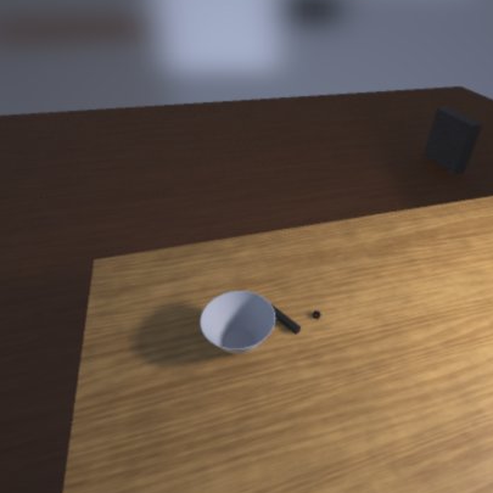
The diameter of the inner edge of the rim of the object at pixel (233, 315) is 15.9 centimeters.
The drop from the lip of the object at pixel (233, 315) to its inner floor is 8.2 centimeters.
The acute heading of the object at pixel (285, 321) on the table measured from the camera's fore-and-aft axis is 40 degrees.
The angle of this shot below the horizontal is 39 degrees.
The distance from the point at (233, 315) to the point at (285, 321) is 12.6 centimeters.
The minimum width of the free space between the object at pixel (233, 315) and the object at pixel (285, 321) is 5.4 centimeters.
